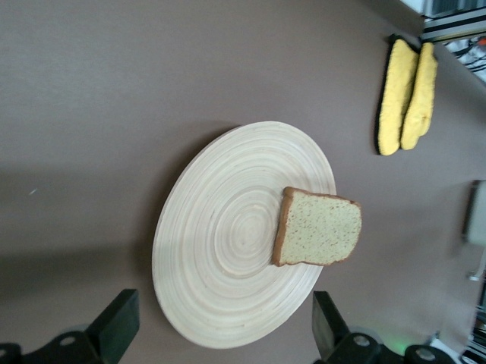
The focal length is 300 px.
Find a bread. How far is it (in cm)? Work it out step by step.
Pixel: (320, 225)
Edges: (312, 264), (325, 194)
Apparent size = √((325 - 312)² + (264 - 194)²) = 71 px
Actual size ≈ 10.8 cm
Distance from the camera = focal length × actual size / apparent size = 300 × 10.8 / 71 = 45.6 cm
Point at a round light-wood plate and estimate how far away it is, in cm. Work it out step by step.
Pixel: (223, 296)
Edges: (221, 348), (262, 122)
Apparent size = √((262 - 221)² + (348 - 122)²) = 230 px
Actual size ≈ 28.8 cm
Distance from the camera = focal length × actual size / apparent size = 300 × 28.8 / 230 = 37.6 cm
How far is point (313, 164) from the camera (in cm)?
42.7
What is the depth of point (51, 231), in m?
0.266
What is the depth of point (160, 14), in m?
0.294
